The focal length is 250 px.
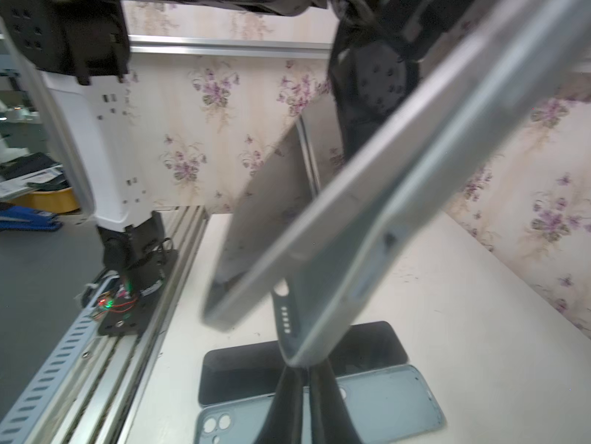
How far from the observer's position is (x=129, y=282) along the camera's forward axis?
440 mm

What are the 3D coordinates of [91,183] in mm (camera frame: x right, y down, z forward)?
(-282, -50, 355)

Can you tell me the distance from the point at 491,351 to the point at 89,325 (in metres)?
0.647

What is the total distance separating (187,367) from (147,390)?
2.00 inches

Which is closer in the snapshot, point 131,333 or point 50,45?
point 50,45

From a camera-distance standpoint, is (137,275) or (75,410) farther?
(137,275)

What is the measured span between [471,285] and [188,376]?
1.759 feet

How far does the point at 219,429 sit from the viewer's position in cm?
30.4

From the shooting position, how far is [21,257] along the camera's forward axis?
1.830 feet

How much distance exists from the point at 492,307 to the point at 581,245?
0.647ft

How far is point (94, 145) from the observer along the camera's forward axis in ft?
1.061

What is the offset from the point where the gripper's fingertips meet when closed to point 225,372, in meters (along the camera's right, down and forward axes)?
(-0.098, 0.146, 0.256)

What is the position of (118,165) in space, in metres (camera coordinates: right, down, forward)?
(-0.239, -0.071, 0.346)

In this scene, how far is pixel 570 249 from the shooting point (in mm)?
459

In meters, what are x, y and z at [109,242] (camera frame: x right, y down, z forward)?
(-0.286, 0.029, 0.395)

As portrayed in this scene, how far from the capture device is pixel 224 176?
2.412 feet

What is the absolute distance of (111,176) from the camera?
342 millimetres

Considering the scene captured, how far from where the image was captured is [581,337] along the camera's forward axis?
403 mm

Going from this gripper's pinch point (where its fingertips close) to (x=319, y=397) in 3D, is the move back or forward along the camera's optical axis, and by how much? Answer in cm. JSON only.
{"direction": "back", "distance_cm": 2.4}

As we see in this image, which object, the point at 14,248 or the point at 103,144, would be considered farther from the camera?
the point at 14,248

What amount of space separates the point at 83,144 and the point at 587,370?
2.529 feet

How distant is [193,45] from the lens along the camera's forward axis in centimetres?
55.7

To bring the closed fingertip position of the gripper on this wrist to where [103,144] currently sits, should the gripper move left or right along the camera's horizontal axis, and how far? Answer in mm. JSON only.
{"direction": "left", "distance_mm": 243}

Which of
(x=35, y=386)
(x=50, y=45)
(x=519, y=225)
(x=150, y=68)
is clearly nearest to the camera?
(x=50, y=45)

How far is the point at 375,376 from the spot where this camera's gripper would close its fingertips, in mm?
321

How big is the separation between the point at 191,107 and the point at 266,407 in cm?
62.9

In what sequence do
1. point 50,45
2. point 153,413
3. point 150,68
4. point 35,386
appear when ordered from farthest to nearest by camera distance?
point 150,68 > point 35,386 > point 153,413 > point 50,45
